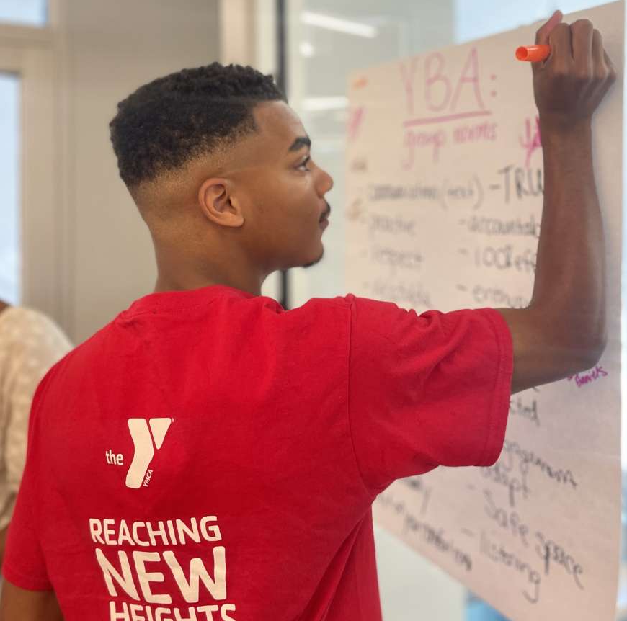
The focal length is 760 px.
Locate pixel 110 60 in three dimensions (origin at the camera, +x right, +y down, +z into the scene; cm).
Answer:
(-34, -42, 129)

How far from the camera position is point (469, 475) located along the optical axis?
108 cm

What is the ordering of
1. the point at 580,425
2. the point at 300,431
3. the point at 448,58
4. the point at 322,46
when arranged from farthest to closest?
the point at 322,46
the point at 448,58
the point at 580,425
the point at 300,431

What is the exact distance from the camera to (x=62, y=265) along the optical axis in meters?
1.39

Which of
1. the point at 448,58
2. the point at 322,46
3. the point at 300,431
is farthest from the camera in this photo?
the point at 322,46

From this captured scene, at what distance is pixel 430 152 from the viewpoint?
1125 mm

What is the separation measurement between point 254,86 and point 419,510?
2.42 feet

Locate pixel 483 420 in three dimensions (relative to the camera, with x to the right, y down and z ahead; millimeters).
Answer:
(146, 95, 656)

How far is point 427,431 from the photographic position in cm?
65

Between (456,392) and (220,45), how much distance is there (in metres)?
1.29

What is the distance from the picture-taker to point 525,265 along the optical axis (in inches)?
37.0

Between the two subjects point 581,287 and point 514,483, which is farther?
point 514,483

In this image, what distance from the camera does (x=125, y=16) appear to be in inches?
51.1

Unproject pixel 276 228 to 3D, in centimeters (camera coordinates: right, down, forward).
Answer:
(-4, -8, 76)

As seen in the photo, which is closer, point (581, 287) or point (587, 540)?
point (581, 287)

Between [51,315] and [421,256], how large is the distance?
2.28 feet

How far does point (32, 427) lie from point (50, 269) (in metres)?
0.62

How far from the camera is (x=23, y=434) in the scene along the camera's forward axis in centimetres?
111

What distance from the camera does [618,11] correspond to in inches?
30.8

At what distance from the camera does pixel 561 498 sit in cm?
92

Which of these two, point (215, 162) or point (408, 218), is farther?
point (408, 218)

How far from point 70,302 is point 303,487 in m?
0.85

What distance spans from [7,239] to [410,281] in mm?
691
